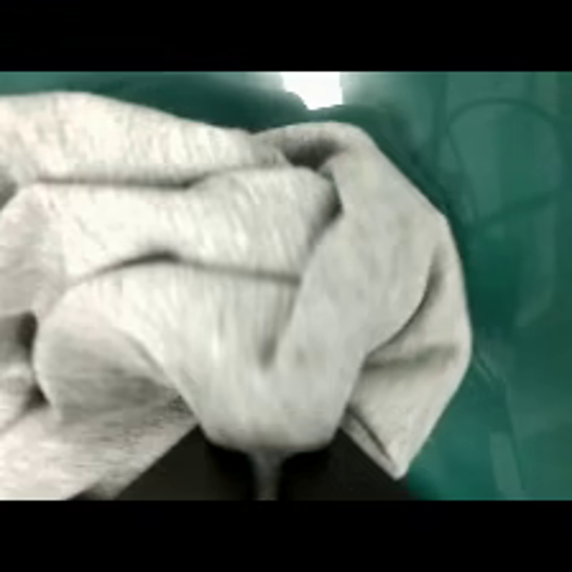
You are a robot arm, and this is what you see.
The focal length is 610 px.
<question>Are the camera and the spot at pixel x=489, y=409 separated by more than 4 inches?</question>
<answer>Yes.</answer>
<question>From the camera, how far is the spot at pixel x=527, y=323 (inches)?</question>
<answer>6.9 inches.</answer>
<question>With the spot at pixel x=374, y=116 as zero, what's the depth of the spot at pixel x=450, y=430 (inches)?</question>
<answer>1.3 inches.</answer>
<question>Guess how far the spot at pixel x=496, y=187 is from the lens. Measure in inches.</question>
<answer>6.4 inches.</answer>
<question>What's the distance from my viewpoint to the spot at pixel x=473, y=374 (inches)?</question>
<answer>7.3 inches.</answer>
